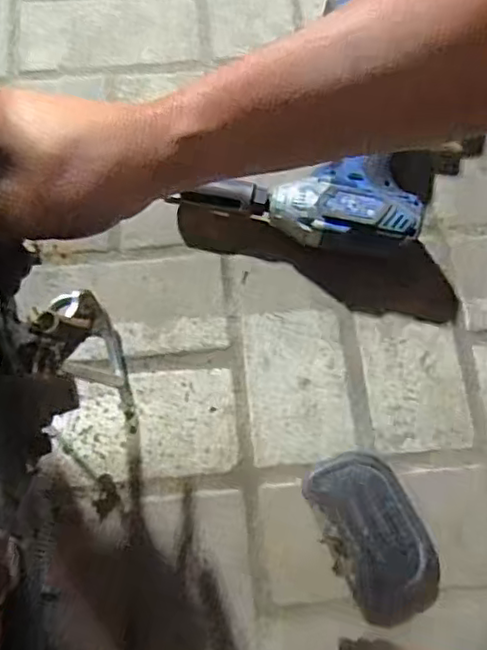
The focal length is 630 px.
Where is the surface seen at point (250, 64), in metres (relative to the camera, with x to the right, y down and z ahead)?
(0.003, -0.114, 0.262)

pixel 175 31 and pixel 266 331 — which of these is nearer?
pixel 266 331

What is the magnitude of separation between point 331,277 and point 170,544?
0.257m

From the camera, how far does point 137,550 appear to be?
513 mm

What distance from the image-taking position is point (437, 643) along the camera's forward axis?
0.515m

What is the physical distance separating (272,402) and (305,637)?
0.566ft

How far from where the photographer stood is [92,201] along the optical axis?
0.832 feet

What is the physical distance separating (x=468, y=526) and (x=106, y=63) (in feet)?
1.749

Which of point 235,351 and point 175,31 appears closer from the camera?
point 235,351

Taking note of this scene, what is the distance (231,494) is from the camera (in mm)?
528

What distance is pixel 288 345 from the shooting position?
0.556m

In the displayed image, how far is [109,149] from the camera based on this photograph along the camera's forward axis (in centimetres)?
24.6

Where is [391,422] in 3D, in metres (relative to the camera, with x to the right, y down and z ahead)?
(0.122, 0.078, 0.547)

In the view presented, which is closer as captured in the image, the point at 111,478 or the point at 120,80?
the point at 111,478

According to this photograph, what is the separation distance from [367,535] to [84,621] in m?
0.224

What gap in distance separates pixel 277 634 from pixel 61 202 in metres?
0.395

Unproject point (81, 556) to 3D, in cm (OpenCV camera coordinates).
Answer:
(-12.6, 17.5, 50.5)

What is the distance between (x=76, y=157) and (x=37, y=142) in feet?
0.053

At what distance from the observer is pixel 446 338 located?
568mm

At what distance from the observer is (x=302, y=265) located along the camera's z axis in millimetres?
565

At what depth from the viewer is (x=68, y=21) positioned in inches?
23.94
